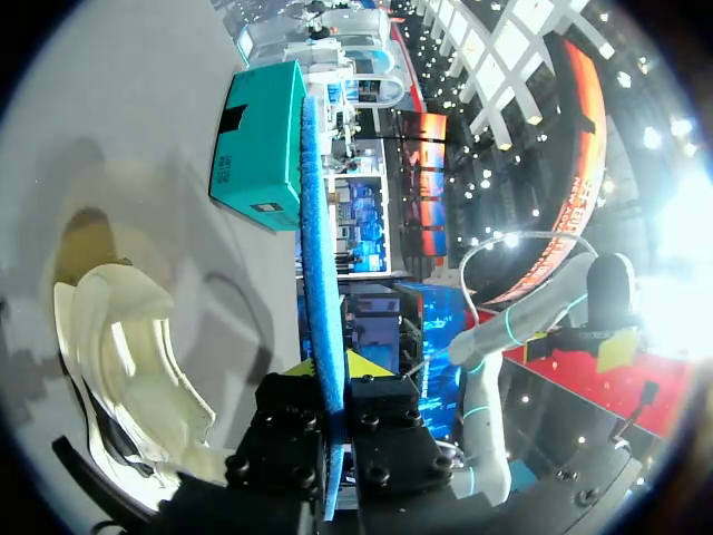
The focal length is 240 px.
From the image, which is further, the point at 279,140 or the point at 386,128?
the point at 386,128

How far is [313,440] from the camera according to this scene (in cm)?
6.1

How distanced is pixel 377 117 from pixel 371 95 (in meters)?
1.281

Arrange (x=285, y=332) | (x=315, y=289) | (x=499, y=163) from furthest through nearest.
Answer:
(x=499, y=163) > (x=285, y=332) > (x=315, y=289)

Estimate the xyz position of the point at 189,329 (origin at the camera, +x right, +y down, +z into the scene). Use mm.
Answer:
(-229, 90, 275)

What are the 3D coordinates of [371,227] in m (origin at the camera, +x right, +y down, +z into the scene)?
(0.571, -0.999, 5.984)

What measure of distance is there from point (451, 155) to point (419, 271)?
332.9 cm

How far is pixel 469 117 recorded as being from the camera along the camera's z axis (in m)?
4.611

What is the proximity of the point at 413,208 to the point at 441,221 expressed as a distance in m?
0.824

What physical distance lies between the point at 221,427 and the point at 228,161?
457 mm

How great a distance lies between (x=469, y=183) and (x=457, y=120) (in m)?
1.827

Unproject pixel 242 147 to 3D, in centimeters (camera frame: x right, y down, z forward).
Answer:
(-17.9, -19.9, 33.0)

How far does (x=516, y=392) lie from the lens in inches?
138.24

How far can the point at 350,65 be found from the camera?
3.679m

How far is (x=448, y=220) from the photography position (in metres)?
5.809

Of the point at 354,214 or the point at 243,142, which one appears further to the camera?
the point at 354,214

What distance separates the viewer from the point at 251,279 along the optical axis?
51.2 cm

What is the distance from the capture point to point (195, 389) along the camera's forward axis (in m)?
0.258

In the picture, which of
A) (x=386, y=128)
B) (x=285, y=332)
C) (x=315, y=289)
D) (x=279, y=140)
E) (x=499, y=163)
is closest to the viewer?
(x=315, y=289)

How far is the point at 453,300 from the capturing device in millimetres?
2575

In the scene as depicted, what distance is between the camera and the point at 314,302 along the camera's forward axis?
0.073 m

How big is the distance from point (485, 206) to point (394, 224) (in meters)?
2.375

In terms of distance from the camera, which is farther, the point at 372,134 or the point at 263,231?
the point at 372,134
